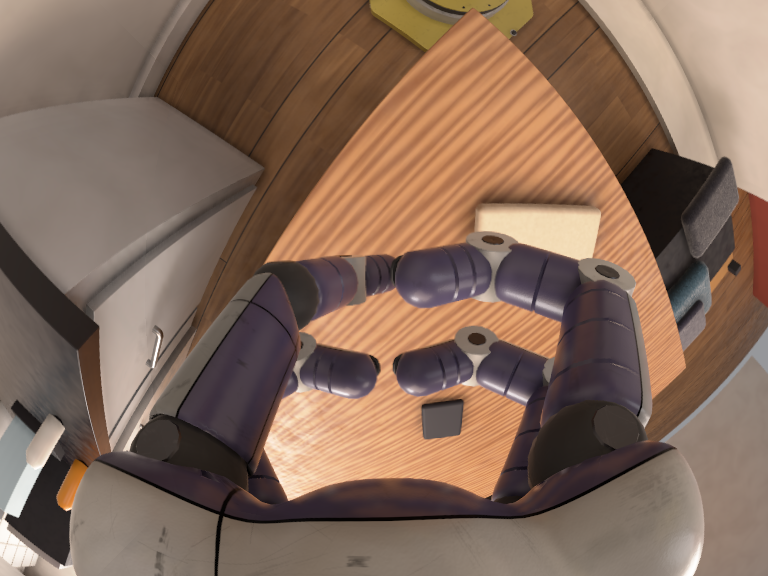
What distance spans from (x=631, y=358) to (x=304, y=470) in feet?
2.703

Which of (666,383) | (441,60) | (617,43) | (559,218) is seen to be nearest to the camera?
(441,60)

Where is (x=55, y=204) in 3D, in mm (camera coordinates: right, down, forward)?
(-563, -143, 286)

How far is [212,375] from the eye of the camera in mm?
64

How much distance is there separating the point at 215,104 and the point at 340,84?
0.472 m

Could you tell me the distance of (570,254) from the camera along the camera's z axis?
34.9 cm

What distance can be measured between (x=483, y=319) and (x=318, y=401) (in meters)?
0.326

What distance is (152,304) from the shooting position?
1.928 feet

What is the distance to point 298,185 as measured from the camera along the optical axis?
3.403ft

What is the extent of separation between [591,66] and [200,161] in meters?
1.424

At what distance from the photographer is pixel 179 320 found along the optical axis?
98.0 centimetres

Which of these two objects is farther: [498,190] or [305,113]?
[305,113]

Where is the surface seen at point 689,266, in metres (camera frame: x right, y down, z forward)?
(1.150, -0.081, 0.731)

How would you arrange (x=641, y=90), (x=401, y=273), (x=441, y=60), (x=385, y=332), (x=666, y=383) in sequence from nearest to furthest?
(x=401, y=273)
(x=441, y=60)
(x=385, y=332)
(x=666, y=383)
(x=641, y=90)

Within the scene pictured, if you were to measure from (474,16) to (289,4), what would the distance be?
36.08 inches

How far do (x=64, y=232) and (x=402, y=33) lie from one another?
103.7cm

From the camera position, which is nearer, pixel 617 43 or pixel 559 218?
pixel 559 218

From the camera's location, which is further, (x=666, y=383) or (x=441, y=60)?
(x=666, y=383)

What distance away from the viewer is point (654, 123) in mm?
836

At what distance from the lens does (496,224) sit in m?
0.330

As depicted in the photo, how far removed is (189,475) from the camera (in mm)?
40

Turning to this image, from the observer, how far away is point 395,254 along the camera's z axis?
1.237 feet

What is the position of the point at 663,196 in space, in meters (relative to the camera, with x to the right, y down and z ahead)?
(1.064, -0.348, 0.774)
